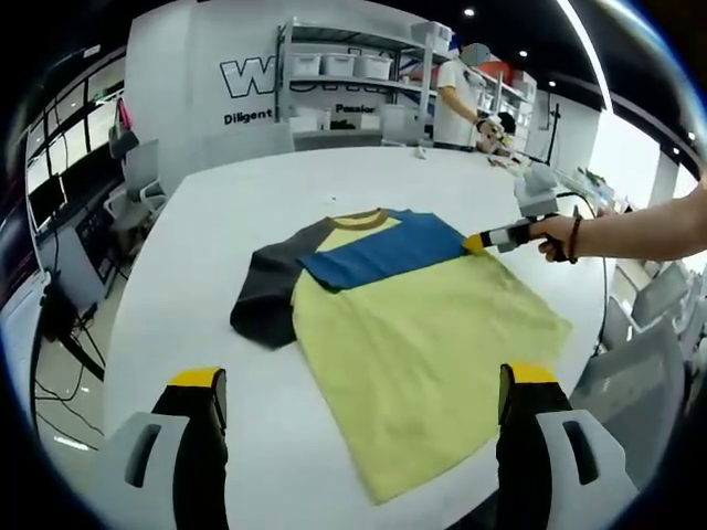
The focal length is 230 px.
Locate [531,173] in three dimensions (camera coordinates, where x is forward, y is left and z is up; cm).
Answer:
(24.9, -24.7, 12.9)

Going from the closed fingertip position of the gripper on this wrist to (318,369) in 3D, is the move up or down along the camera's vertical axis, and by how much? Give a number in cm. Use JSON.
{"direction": "down", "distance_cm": 5.6}

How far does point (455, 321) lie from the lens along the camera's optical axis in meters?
0.270

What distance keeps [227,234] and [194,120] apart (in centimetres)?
232.8

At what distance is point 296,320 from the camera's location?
9.99 inches

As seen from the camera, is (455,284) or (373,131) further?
(373,131)

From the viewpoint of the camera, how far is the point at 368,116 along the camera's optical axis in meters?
2.073

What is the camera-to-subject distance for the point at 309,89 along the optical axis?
2.045 metres

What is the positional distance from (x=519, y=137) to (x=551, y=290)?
483.4 cm

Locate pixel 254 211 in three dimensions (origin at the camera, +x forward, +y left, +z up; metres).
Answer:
(0.484, 0.236, 0.120)

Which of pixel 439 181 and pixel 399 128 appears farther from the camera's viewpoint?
pixel 399 128

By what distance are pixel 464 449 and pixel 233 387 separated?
23.5 cm

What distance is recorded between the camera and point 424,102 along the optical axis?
2.038 meters

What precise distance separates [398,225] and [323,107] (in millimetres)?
2551

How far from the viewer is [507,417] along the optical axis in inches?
2.37

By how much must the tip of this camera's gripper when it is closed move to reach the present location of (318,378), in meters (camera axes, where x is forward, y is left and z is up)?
(0.087, 0.037, -0.063)

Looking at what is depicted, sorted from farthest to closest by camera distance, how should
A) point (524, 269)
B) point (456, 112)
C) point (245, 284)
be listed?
point (456, 112)
point (524, 269)
point (245, 284)

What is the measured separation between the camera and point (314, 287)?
0.299 metres

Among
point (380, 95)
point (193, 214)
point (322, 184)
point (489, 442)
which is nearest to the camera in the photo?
point (489, 442)

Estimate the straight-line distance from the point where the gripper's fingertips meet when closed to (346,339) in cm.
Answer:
12.5

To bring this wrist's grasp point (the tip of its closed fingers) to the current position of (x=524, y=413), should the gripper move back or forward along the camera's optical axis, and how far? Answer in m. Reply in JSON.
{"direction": "back", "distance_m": 0.070}

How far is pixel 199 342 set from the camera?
8.82 inches

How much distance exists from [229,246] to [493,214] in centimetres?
63.1

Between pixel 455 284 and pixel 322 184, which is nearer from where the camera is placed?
pixel 455 284

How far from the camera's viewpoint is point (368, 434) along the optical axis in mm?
167

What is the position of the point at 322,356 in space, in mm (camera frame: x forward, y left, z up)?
(229, 38, -95)

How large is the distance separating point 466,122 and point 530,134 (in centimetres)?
379.4
